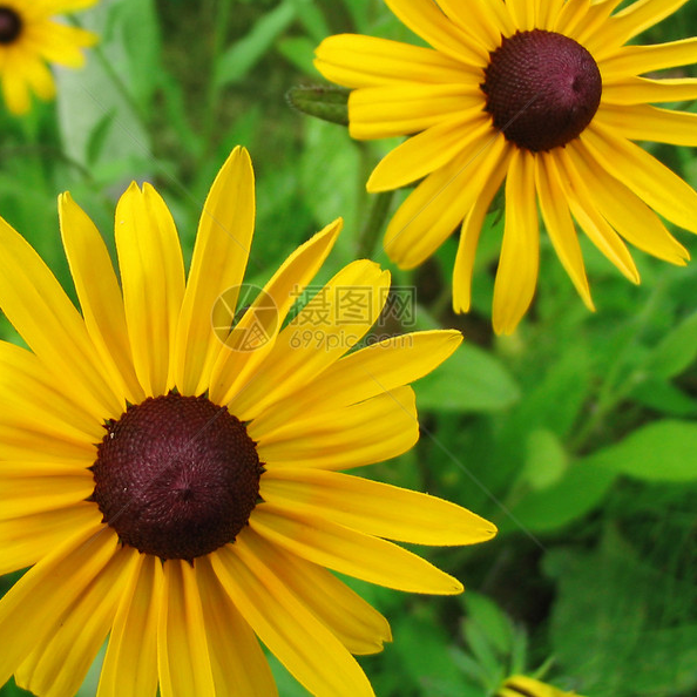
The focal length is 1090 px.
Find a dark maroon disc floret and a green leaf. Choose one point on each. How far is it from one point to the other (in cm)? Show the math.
Dark maroon disc floret: at (176, 476), depth ≈ 12.3 cm
Green leaf: at (678, 453), depth ≈ 19.6 cm
Gap in the image plane ≈ 8.2 cm
Depth gap = 19.6 - 12.3 = 7.3 cm
Straight-line distance = sqrt(gap in the image plane^2 + depth gap^2) = sqrt(8.2^2 + 7.3^2) = 11.0 cm
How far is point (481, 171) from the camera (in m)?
0.140
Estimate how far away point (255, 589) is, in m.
0.131
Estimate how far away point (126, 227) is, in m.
0.130
